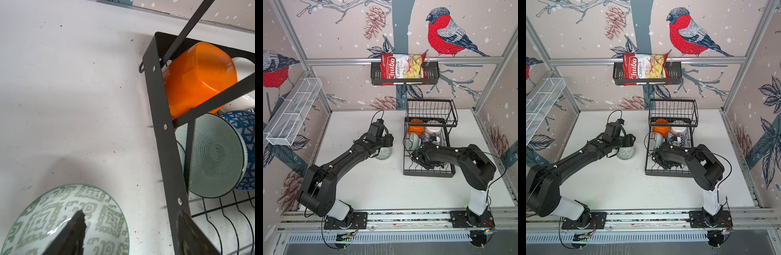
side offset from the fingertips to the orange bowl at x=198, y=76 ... Right: 0.099 m.
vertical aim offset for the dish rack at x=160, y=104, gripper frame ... Up: 0.017 m.
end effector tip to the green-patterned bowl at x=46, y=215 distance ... 0.136 m.
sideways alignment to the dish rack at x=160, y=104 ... Right: 0.050 m.
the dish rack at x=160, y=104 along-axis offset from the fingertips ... 0.164 m.
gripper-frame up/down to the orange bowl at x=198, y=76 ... Up: 0.057 m.
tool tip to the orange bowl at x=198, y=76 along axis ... 0.156 m.
